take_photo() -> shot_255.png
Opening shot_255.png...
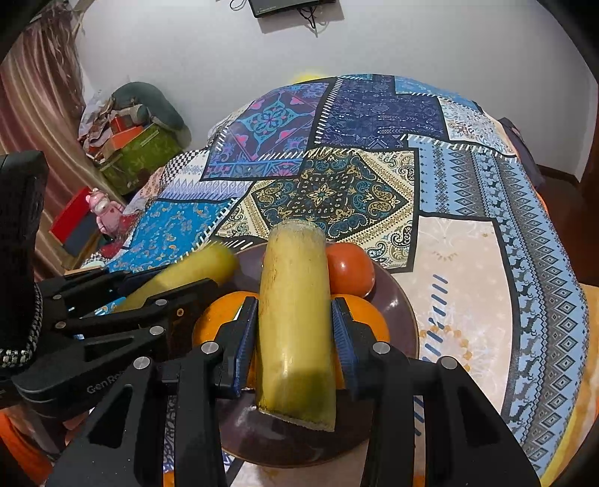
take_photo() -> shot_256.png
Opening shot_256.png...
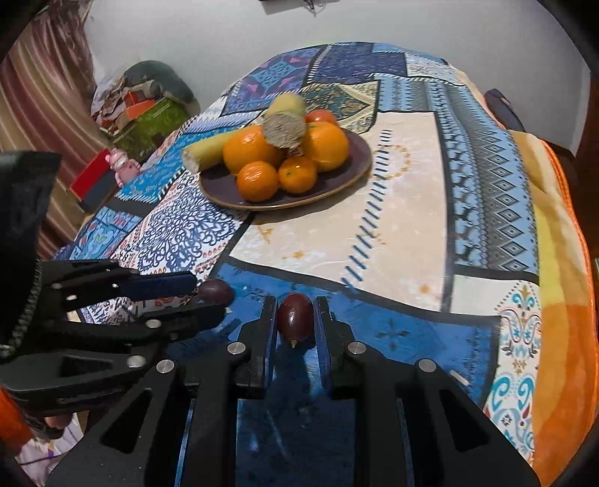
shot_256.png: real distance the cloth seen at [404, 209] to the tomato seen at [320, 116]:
15.3 cm
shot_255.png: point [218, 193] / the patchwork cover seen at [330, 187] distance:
19.0 cm
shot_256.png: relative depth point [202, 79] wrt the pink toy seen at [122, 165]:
42.3 cm
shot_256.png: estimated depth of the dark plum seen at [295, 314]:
11.5 cm
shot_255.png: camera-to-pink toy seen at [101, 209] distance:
67.1 cm
